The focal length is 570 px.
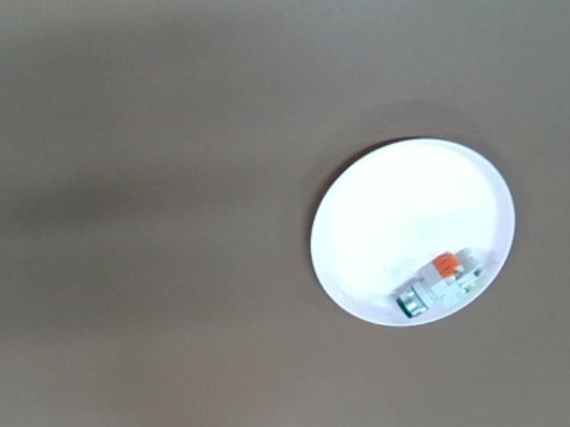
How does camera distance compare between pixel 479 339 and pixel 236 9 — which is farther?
pixel 479 339

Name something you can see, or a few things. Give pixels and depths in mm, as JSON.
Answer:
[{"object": "pink plate", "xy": [394, 203], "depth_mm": 528}]

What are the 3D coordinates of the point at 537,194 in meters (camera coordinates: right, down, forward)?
(0.230, -0.016, 0.542)

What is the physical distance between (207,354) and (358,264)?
0.181m

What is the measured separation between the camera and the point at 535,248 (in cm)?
56.3

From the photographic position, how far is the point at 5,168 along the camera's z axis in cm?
49.0

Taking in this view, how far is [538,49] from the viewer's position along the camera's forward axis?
495mm

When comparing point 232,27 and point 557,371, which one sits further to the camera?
point 557,371

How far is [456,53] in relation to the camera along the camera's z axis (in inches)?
19.33

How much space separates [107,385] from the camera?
0.582 metres

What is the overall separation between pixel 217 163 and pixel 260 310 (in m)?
0.156

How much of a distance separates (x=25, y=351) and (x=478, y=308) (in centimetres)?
46.7

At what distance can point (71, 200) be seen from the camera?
19.93 inches

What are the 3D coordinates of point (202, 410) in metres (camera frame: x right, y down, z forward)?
(-0.090, 0.216, 0.603)

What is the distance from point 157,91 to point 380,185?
0.212 m

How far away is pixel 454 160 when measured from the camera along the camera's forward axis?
0.517 meters

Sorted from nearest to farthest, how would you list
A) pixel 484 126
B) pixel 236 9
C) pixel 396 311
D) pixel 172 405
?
pixel 236 9, pixel 484 126, pixel 396 311, pixel 172 405

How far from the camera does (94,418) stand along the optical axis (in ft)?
1.957
